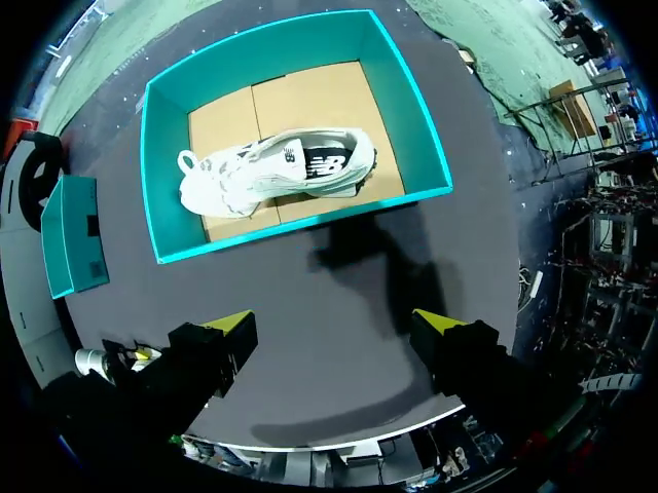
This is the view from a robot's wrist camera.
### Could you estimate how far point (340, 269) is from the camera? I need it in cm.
35.8 cm

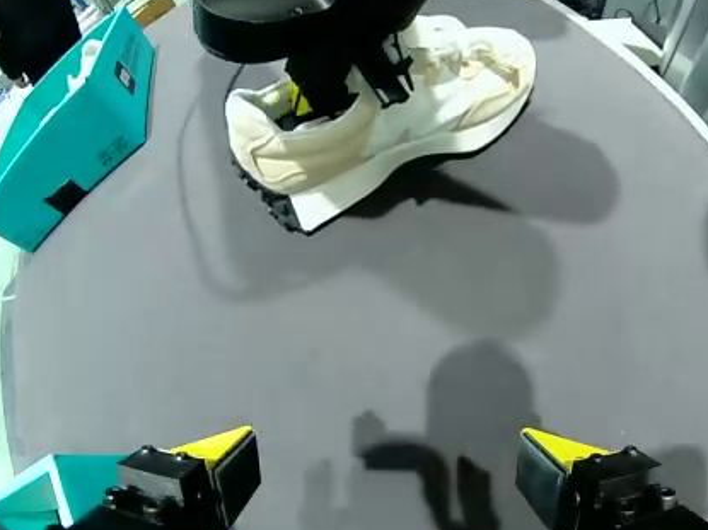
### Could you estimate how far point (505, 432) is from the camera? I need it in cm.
20.7 cm

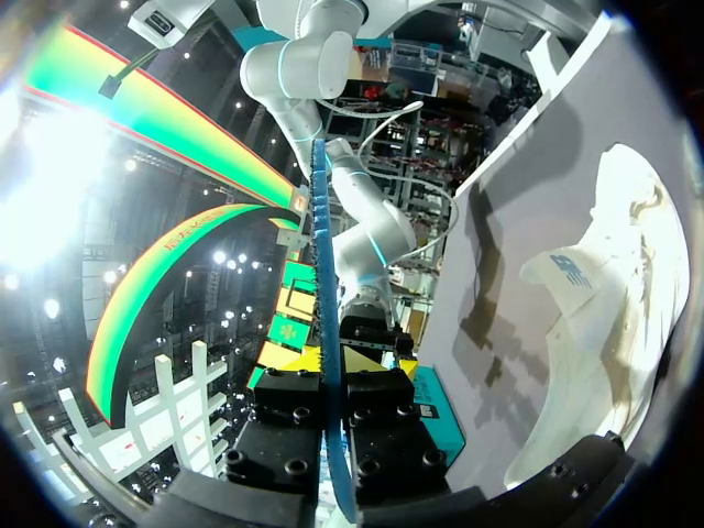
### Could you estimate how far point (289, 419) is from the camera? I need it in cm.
6.7 cm

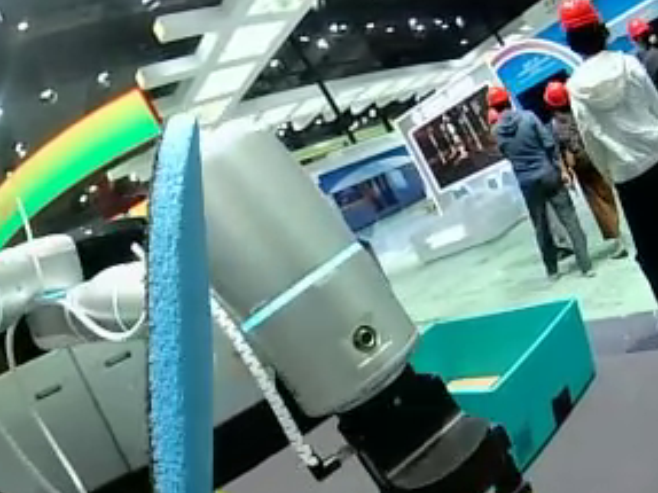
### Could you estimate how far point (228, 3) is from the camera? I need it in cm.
652.6 cm

